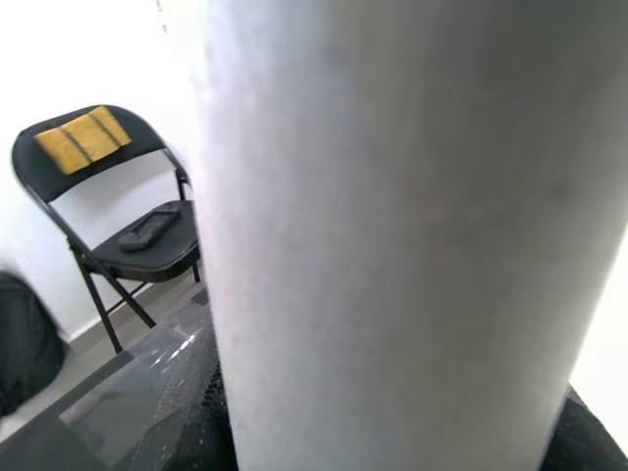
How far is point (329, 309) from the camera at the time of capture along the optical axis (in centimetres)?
5.4

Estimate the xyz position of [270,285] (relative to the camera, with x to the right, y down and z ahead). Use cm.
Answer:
(-0.6, 0.7, 5.5)

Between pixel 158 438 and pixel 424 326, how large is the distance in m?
0.04

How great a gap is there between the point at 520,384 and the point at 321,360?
0.03 meters

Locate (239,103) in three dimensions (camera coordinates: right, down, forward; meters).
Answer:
(-0.010, -0.016, 0.049)

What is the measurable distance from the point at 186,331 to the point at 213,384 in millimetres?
207

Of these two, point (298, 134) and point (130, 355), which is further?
point (130, 355)

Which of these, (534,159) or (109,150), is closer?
(534,159)

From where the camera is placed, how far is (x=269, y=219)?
53mm

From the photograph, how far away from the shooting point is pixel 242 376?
0.200 ft

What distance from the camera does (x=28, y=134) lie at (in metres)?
0.99

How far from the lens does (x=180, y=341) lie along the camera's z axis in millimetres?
249

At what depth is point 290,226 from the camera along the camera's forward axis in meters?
0.05

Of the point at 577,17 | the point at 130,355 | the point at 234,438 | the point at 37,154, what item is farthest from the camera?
the point at 37,154

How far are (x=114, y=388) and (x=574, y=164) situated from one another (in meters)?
0.25

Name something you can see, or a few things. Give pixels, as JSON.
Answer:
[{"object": "black folding chair", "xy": [119, 206]}]

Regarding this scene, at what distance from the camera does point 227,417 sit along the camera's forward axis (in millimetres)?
65

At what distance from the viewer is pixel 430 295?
0.171 feet
